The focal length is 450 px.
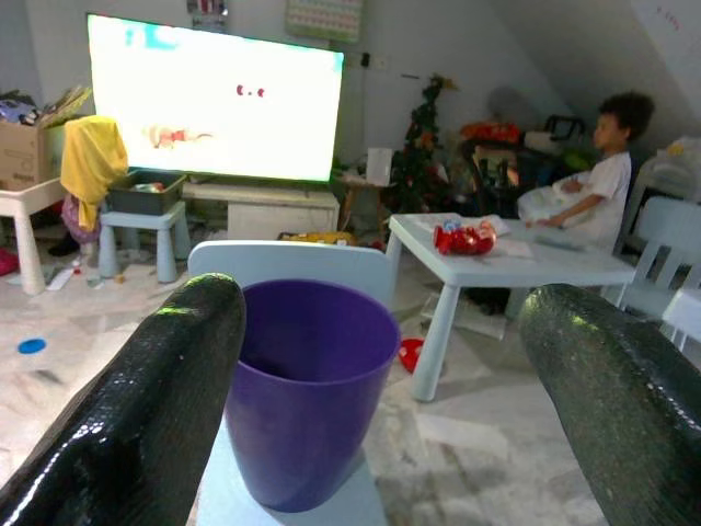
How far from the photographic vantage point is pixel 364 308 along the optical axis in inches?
32.17

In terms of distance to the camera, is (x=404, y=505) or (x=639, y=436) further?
(x=404, y=505)

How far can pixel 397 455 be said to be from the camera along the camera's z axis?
4.085 feet

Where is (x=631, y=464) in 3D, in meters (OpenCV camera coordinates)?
(0.041, 0.030, 0.066)

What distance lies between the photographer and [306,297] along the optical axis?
0.83 m

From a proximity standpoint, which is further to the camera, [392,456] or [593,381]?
[392,456]

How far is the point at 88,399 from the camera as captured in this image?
57 millimetres

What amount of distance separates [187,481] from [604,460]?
0.07 meters

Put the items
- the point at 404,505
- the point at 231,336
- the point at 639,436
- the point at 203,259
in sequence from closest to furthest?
the point at 639,436, the point at 231,336, the point at 203,259, the point at 404,505

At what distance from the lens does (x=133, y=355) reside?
66 mm

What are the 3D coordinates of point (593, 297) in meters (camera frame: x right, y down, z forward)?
(0.047, 0.007, 0.087)

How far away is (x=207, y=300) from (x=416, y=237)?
144.6cm

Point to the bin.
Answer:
[310, 396]

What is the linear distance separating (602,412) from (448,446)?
4.427 feet

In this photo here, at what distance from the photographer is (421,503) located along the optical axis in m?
1.11

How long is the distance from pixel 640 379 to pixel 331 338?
802mm

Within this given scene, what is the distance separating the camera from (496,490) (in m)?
1.18

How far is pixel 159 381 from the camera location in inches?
2.42
